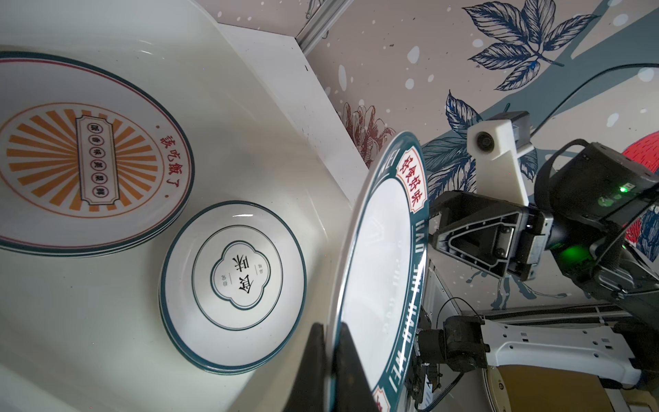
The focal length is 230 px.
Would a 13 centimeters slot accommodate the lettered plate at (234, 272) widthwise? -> no
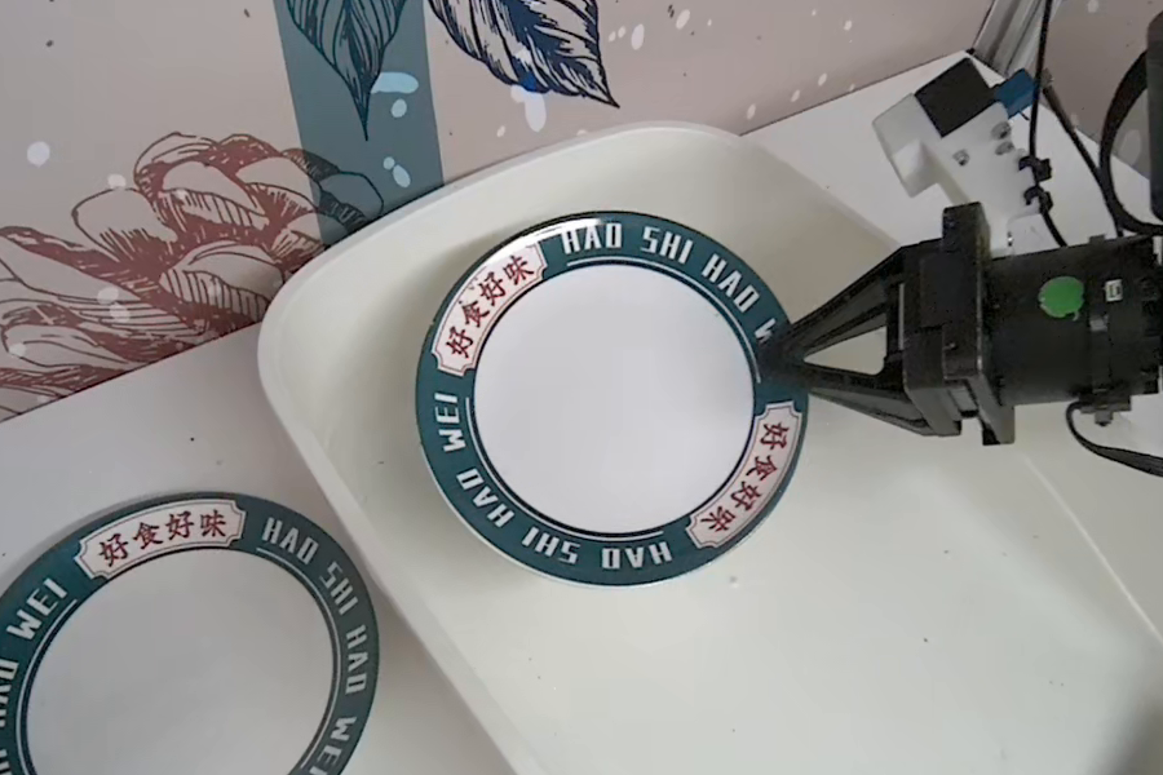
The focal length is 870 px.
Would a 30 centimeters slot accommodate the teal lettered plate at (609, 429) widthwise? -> yes
